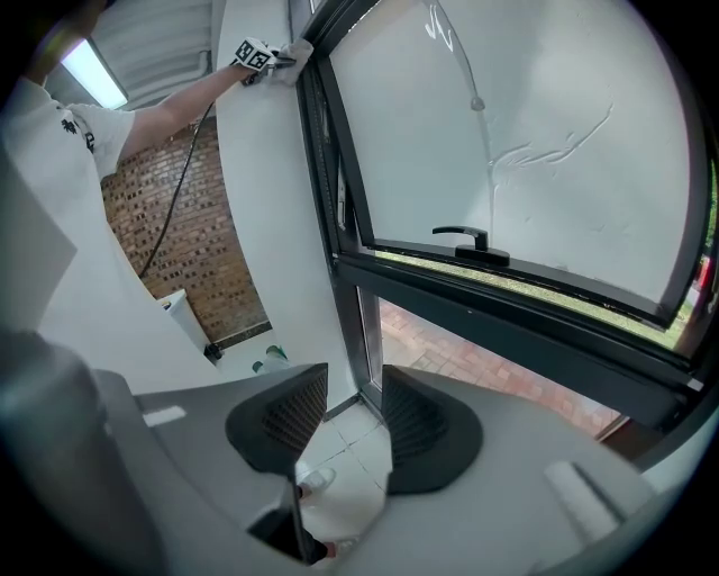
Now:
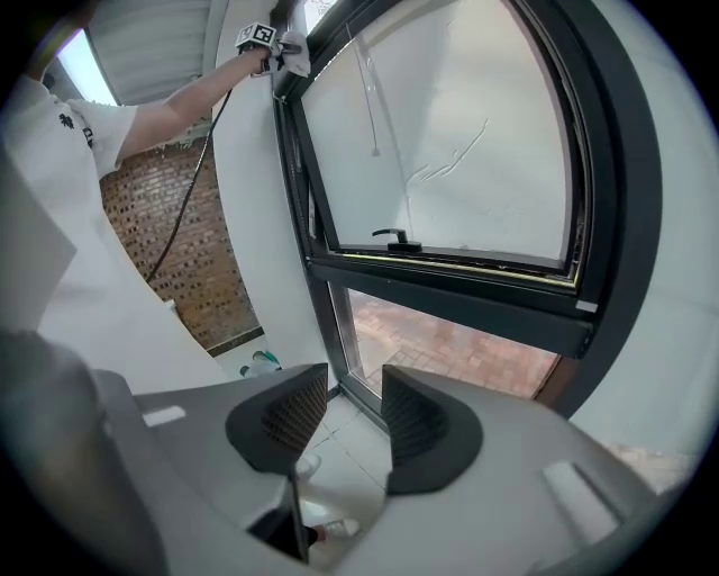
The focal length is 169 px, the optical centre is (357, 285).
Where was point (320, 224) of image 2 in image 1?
[352, 211]
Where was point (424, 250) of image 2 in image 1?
[510, 264]
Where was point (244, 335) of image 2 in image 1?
[258, 327]
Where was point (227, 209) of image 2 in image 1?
[232, 190]
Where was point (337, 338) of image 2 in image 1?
[362, 345]
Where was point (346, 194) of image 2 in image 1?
[392, 172]
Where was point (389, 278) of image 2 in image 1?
[467, 305]
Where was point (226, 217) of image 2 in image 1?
[230, 201]
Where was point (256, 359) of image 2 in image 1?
[269, 355]
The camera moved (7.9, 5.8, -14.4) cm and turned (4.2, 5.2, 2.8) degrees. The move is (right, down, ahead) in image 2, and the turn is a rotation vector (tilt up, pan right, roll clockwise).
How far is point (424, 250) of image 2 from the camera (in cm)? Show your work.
Same point in image 1: (510, 264)
Lens distortion: too large to triangulate
Depth by eye ≈ 41.6 cm
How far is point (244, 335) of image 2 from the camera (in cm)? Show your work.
Same point in image 1: (258, 327)
Lens distortion: too large to triangulate
Depth by eye ≈ 164.8 cm
